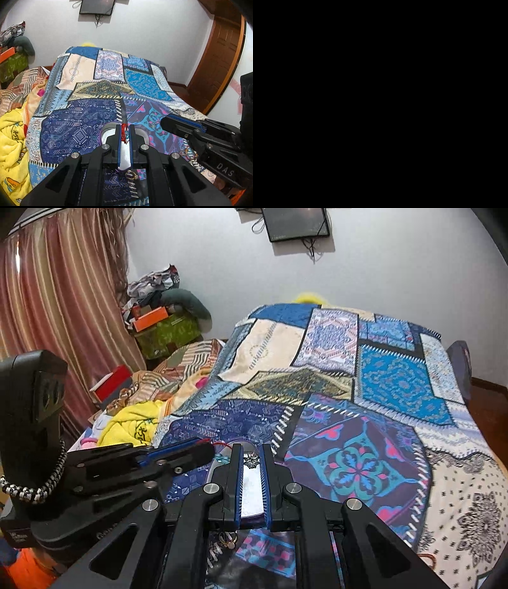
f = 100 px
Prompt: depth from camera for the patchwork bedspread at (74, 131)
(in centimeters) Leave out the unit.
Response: 18.2

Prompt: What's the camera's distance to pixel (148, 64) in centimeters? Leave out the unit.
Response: 70.6

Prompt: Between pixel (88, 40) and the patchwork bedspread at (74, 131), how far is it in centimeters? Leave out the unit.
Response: 127.6

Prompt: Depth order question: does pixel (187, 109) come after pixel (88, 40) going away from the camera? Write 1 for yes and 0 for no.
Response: 0

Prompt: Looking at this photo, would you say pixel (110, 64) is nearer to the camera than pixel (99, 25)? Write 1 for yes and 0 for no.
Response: 1

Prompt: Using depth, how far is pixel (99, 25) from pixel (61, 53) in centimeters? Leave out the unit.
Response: 63.2

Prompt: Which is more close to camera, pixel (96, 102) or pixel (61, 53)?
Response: pixel (96, 102)

